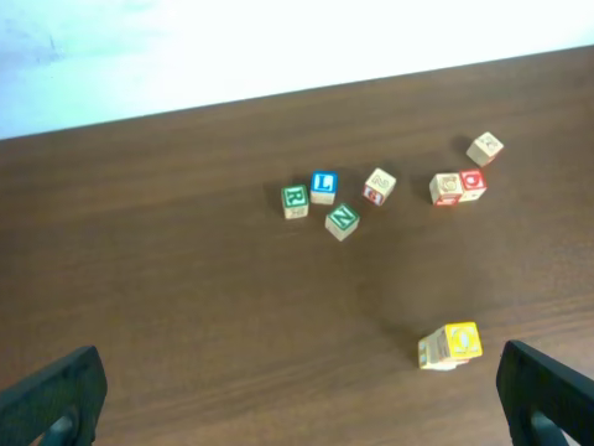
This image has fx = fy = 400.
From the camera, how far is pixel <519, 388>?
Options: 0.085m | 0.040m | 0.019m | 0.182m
0.085m
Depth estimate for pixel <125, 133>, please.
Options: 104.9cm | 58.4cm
58.4cm
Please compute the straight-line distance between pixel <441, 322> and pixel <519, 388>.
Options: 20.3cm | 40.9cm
40.9cm
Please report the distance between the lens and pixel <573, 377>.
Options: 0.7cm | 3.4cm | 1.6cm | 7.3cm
7.3cm
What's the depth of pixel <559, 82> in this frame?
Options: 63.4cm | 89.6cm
63.4cm
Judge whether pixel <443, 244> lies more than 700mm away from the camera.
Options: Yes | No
No
